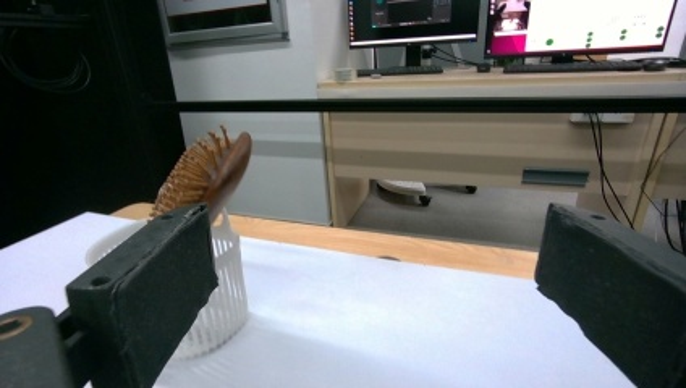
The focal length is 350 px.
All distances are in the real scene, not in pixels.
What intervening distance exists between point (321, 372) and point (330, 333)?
0.04m

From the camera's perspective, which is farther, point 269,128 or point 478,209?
point 478,209

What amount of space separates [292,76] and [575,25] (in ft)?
3.66

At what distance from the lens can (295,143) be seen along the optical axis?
1575 millimetres

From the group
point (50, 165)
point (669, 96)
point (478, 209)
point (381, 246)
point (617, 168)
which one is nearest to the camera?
point (381, 246)

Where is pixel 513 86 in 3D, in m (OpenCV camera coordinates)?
(0.571, -0.357, 1.163)

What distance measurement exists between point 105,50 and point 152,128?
32.8 cm

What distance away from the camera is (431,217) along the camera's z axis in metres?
1.85

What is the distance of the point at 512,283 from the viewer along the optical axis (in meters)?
0.38

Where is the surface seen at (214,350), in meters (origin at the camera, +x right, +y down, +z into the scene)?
(-0.117, 0.143, 0.320)

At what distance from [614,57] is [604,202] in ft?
1.91

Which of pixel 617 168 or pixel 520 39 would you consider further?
pixel 520 39

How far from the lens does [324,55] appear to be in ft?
4.87

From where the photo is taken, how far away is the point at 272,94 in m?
1.50

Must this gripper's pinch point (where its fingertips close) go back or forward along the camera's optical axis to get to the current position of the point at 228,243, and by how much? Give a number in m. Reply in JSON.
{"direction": "forward", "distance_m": 0.222}

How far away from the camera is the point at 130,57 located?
1.37 metres

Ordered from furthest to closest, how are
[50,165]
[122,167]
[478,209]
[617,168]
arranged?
[478,209], [122,167], [50,165], [617,168]

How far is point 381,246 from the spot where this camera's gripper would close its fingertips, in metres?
0.41

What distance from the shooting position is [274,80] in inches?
58.28

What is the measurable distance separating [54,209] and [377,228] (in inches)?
54.17

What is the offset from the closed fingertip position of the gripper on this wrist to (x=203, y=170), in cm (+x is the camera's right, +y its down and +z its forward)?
(-10.3, -2.2, 12.6)

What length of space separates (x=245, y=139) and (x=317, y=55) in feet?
4.20

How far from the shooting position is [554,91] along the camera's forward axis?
109.9 cm

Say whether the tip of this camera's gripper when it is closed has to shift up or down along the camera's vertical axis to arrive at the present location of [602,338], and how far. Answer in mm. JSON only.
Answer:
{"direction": "down", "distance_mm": 25}

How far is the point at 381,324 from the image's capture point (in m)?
0.34

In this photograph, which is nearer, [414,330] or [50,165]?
[414,330]

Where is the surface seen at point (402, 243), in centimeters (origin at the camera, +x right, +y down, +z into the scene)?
(8.7, 7.2, 51.2)
